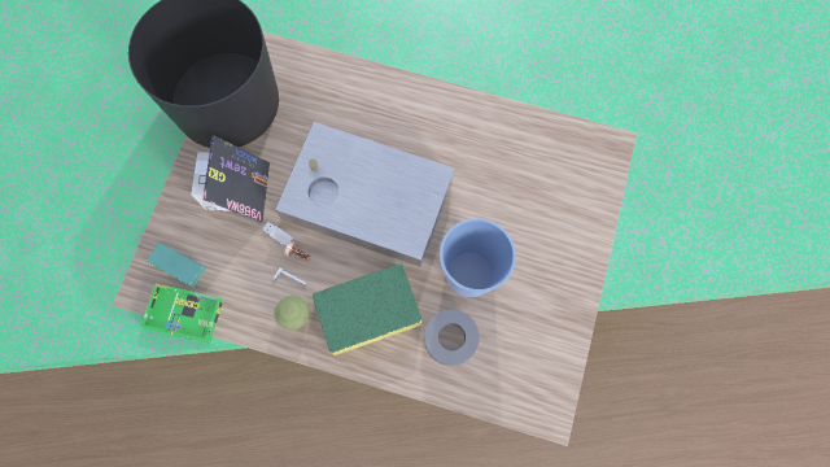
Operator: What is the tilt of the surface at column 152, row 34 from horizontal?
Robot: 87 deg
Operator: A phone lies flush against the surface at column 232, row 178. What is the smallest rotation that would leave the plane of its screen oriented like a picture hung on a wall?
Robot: 33 deg
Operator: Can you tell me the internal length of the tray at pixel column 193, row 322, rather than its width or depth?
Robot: 0.074 m
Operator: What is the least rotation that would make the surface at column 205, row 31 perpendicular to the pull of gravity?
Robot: 87 deg
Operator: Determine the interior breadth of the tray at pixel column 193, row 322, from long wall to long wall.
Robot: 0.046 m
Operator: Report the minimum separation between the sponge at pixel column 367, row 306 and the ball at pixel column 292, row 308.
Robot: 0.009 m
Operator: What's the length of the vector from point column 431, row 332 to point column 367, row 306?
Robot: 0.079 m
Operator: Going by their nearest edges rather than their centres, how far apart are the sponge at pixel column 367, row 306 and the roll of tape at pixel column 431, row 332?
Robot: 0.008 m
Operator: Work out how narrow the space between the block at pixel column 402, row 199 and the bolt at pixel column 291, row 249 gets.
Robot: 0.023 m
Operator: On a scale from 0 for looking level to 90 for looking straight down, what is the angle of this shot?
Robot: 74 deg
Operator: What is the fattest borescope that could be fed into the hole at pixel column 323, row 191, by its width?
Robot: 0.037 m
